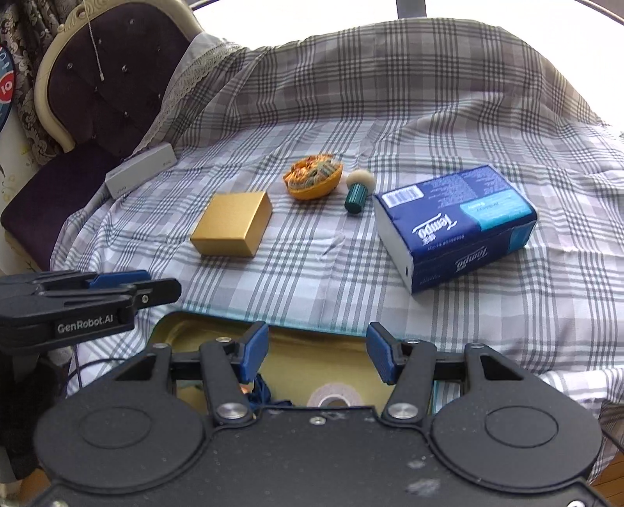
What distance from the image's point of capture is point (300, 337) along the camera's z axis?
0.935 feet

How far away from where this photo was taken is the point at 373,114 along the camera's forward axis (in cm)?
54.8

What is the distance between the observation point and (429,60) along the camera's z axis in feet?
1.465

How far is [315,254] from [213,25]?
2.313ft

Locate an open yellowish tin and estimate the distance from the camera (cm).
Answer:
(312,351), 28.0 cm

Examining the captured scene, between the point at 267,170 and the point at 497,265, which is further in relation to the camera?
the point at 267,170

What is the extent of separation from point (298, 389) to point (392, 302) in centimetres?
12.8

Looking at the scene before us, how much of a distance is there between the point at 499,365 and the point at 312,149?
1.628 ft

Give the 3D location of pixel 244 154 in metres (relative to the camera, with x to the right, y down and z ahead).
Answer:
(-0.152, -0.205, 0.549)

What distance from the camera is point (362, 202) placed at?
14.37 inches

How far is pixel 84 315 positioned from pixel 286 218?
1.023 feet

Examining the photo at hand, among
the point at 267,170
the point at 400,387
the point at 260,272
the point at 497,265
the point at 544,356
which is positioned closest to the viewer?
the point at 400,387

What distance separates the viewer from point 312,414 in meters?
0.056

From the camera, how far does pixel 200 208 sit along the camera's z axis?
445mm

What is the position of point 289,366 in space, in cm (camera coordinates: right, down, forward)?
(-3.0, 11.0, 27.5)

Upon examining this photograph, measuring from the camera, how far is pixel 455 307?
0.883 ft

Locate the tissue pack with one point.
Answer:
(456, 226)

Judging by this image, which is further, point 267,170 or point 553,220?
point 267,170

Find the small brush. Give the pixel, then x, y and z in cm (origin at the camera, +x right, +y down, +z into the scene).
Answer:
(357, 191), at (4.8, -8.3, 36.8)

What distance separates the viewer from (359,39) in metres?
0.470
